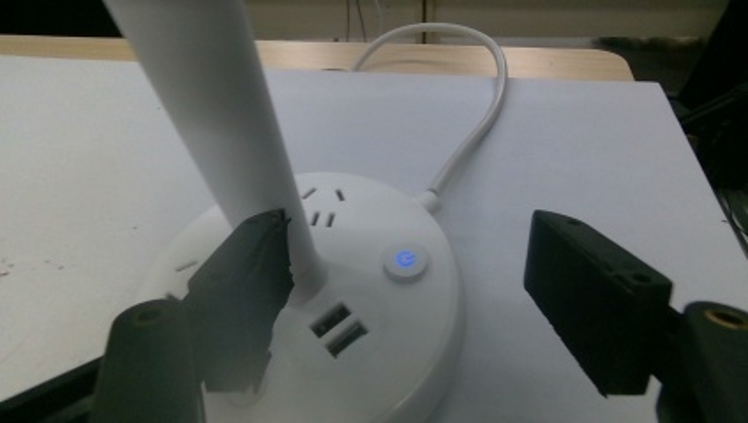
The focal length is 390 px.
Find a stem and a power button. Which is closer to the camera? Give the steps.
Stem: pixel (203, 106), depth: about 7.8 cm
Power button: pixel (403, 259), depth: about 13.1 cm
Comparison: 7.8 < 13.1
Closer: stem
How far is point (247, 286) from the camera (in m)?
0.070
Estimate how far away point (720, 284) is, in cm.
15.1
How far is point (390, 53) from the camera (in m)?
0.349
